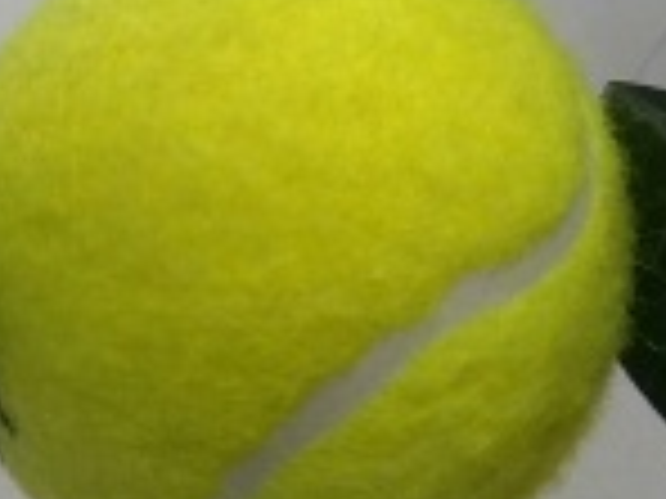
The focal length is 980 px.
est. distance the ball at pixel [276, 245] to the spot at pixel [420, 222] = 1.1 centimeters.
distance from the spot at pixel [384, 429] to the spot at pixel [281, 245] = 1.7 centimeters.
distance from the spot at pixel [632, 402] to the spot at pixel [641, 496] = 2.5 centimeters.
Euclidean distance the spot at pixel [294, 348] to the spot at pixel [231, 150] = 1.6 centimeters.
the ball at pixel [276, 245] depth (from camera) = 7.6 centimeters.
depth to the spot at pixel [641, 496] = 23.9 centimeters.
